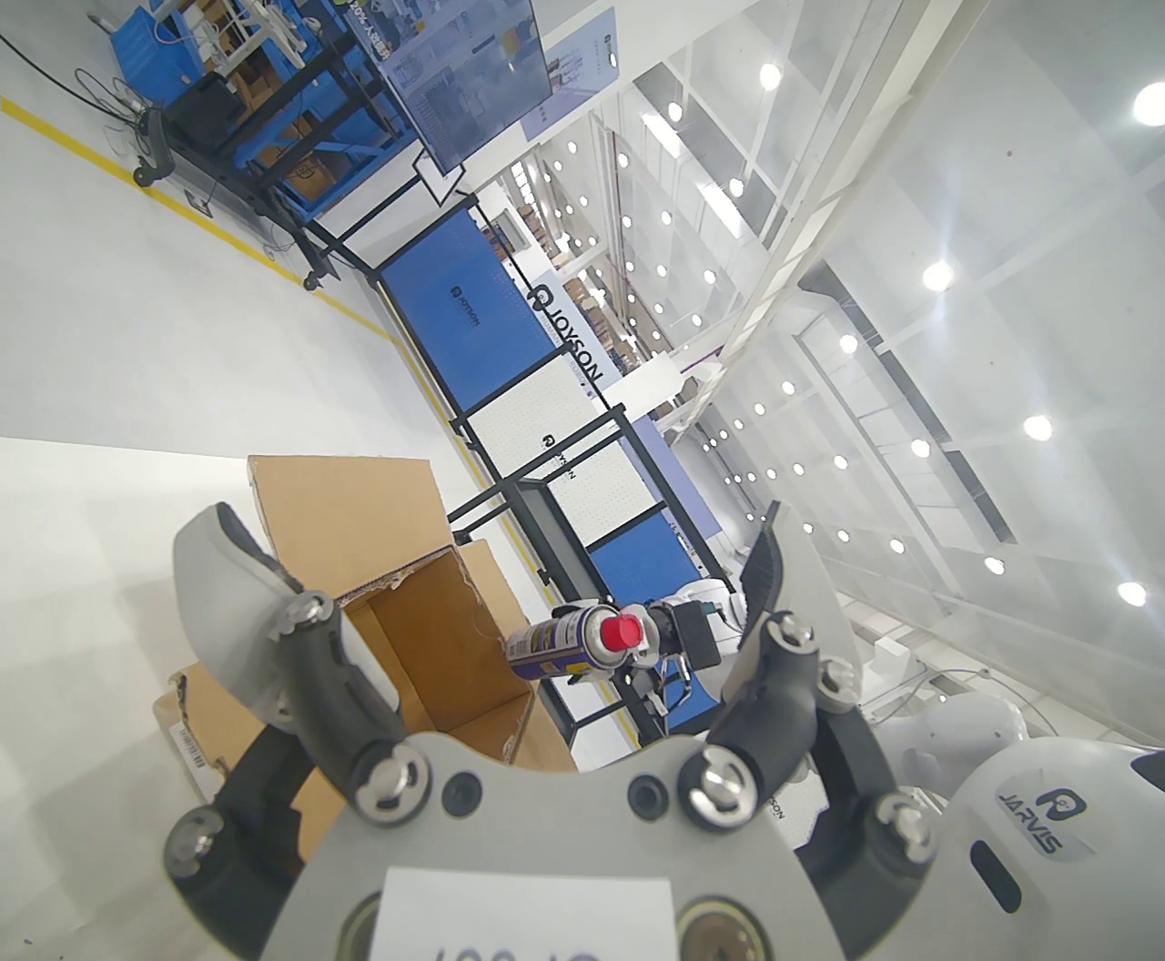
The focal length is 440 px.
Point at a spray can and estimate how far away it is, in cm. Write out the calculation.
Pixel: (592, 639)
Edge pixels: (570, 612), (580, 672)
Size in pixels = √((580 - 570)² + (672 - 612)²) = 61 px
True size ≈ 6.1 cm
Distance = focal length × true size / size in pixels = 440 × 6.1 / 61 = 44.0 cm
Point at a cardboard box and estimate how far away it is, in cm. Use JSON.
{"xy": [361, 529], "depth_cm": 39.6}
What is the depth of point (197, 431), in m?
1.25
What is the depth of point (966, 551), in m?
4.88
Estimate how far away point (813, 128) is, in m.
3.55
